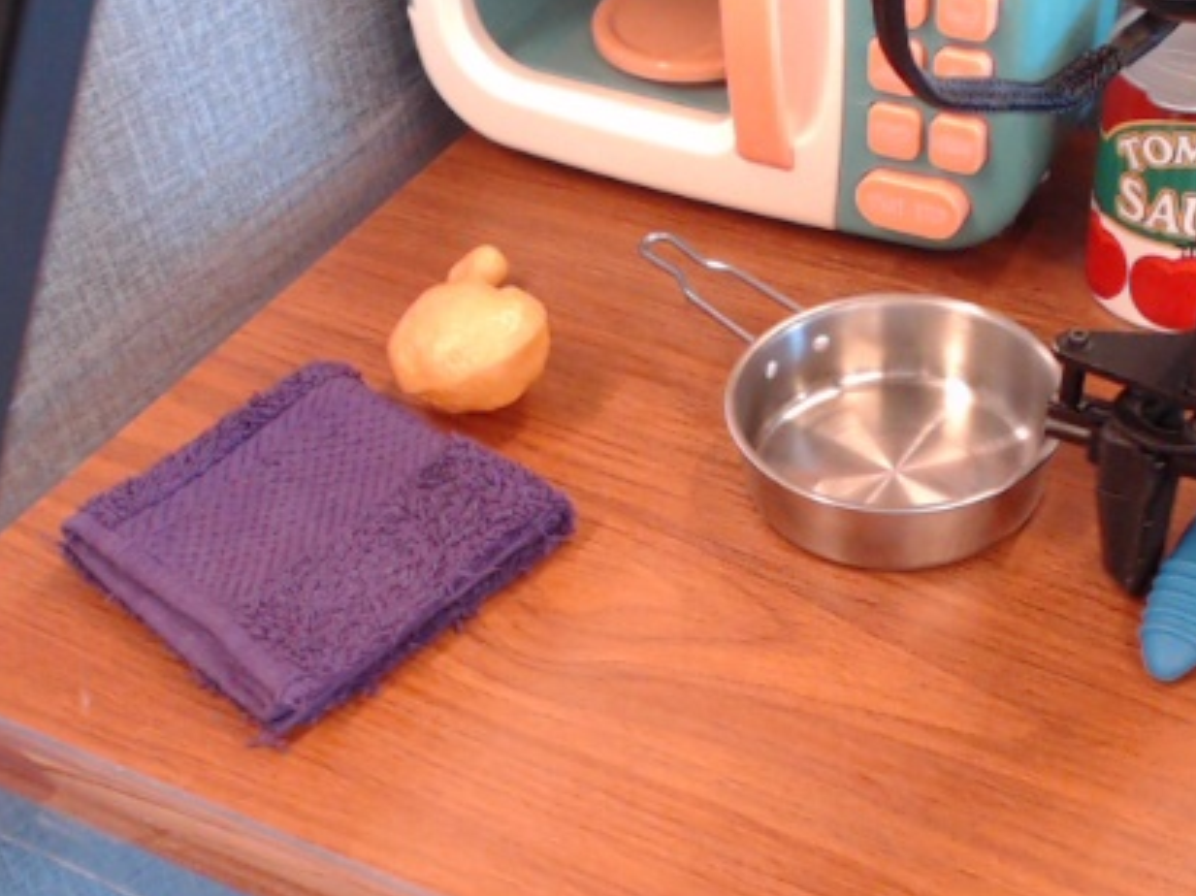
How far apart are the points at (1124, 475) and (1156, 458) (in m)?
0.009
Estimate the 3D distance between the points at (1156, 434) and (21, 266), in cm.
34.7
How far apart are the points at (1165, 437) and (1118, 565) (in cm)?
4.1
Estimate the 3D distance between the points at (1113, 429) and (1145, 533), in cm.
3.6
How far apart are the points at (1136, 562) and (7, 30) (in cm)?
37.5
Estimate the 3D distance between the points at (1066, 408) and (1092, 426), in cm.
0.8
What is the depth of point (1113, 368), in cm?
45.0
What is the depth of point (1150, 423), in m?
0.456
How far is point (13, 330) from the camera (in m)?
0.150
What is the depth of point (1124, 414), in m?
0.458
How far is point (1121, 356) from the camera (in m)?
0.453
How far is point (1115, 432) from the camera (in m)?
0.455
